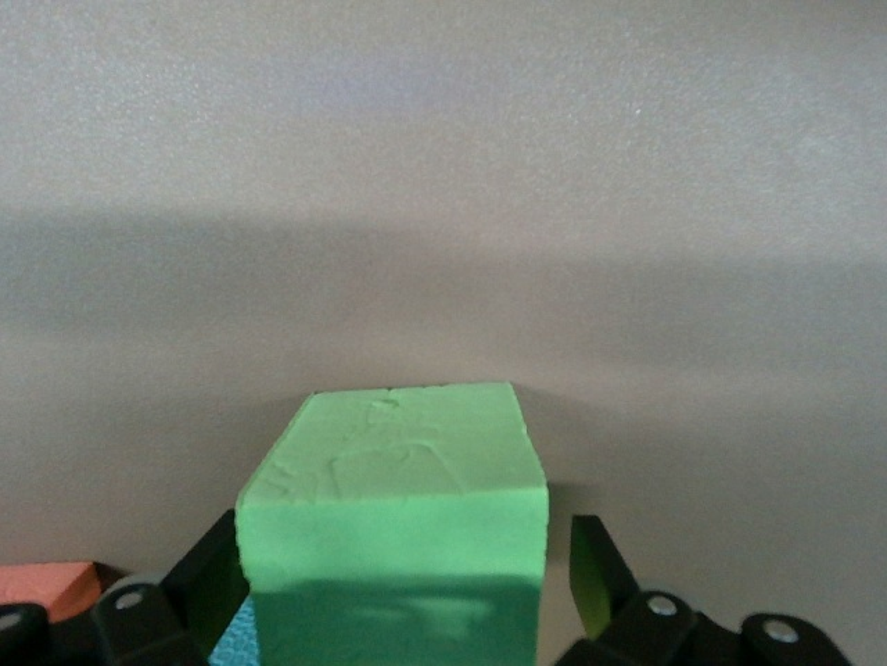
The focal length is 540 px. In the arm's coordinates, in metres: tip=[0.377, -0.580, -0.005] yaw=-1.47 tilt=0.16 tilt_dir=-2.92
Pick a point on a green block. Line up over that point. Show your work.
Green block: at (392, 516)
Spot straight below the gripper: (414, 535)
Error right in the picture ≈ -0.001 m
Error up in the picture ≈ 0.042 m
Picture right, in the arm's axes = (cos(yaw), sin(yaw)) = (cos(-1.47), sin(-1.47)) = (0.101, -0.995)
Picture up, in the arm's axes = (-sin(yaw), cos(yaw)) = (0.995, 0.101)
Move = error right × picture right + error up × picture up = -0.001 × (0.101, -0.995) + 0.042 × (0.995, 0.101) = (0.042, 0.005) m
New position = tip + move = (0.377, -0.580) + (0.042, 0.005) = (0.419, -0.575) m
Length of the move = √(0.042² + 0.005²) = 0.042 m
Lined up before moving (within 0.02 m)? 0.042 ≥ 0.02, so no
